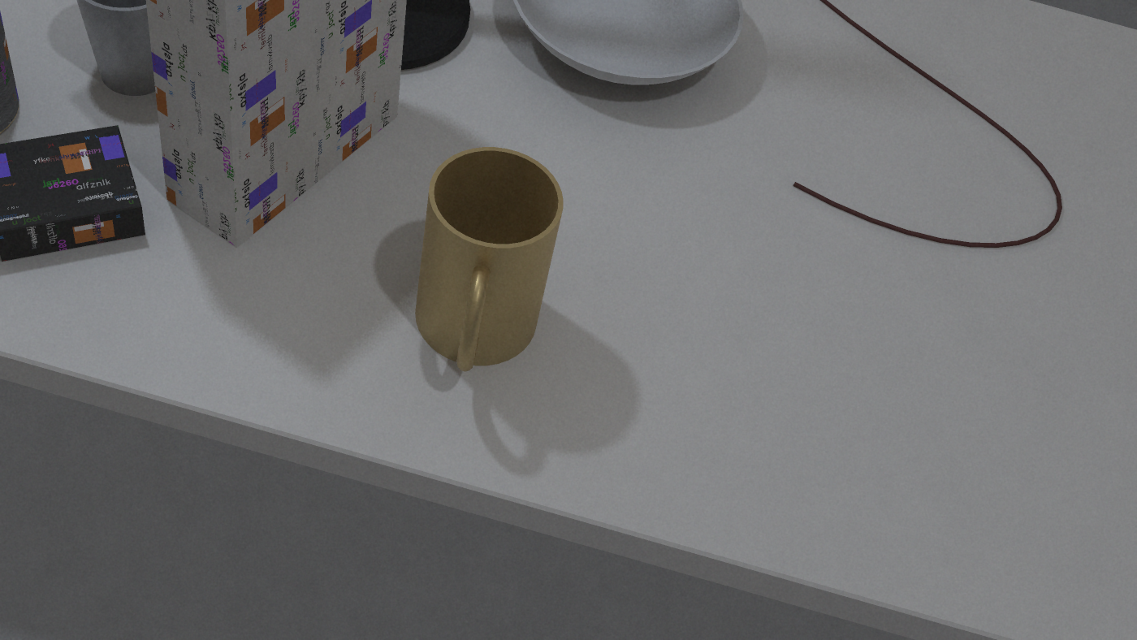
- the mug at pixel <482, 270> distance to camera: 31 inches
- the spot at pixel <579, 50> depth (from camera): 42 inches
- distance camera to the spot at pixel <152, 424>: 68 inches
